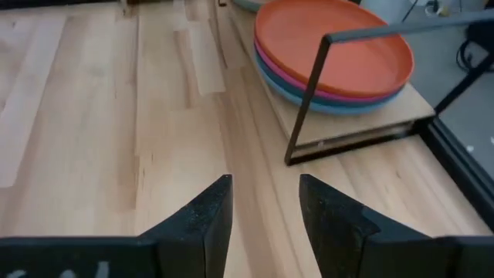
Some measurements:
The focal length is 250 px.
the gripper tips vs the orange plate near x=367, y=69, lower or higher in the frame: Lower.
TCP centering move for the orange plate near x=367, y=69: 13.9 cm to the right; 2.8 cm up.
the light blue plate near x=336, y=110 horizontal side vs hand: Right.
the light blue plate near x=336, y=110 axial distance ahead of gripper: 18.0 cm.
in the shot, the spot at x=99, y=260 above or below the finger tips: Below.
